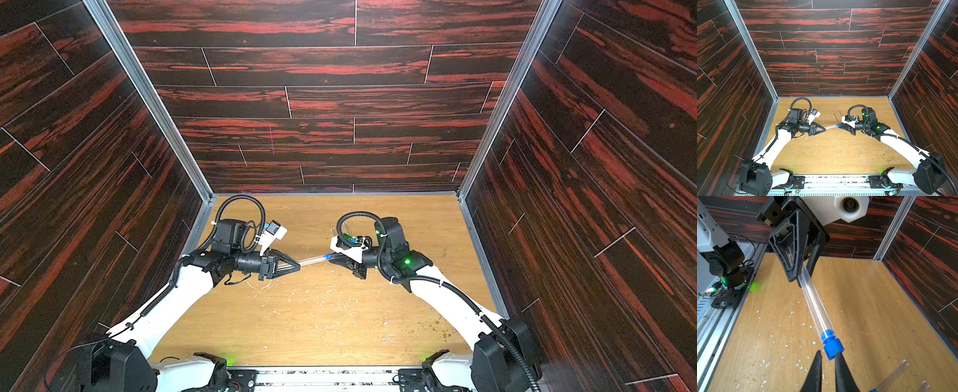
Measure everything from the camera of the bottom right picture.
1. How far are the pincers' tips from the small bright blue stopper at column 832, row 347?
0.4 in
